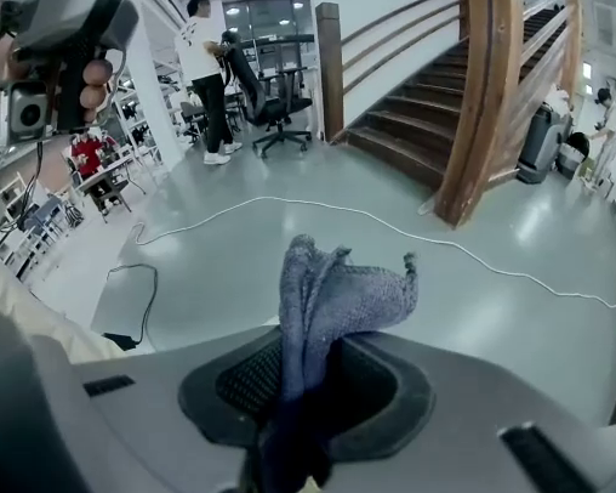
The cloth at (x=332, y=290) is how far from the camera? 9.6 cm
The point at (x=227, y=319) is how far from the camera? 58.8 cm
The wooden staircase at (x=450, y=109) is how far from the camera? 90.6 cm
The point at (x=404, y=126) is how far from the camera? 116.9 cm
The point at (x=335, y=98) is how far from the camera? 139.1 cm
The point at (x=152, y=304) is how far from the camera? 64.7 cm
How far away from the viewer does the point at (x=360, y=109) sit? 151.3 cm
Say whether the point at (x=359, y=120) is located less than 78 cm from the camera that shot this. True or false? false
